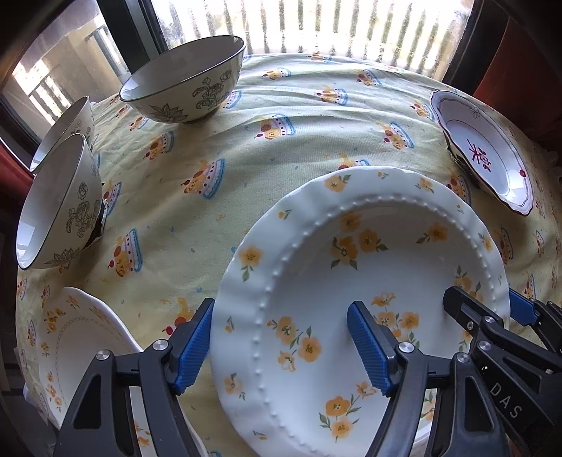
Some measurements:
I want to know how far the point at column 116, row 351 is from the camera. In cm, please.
11.9
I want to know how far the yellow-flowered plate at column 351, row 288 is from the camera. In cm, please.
12.4
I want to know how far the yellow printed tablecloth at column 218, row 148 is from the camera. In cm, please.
16.9
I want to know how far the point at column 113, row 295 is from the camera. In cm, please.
13.1
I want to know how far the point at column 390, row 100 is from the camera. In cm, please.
18.7
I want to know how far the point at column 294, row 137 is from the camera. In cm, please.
16.8
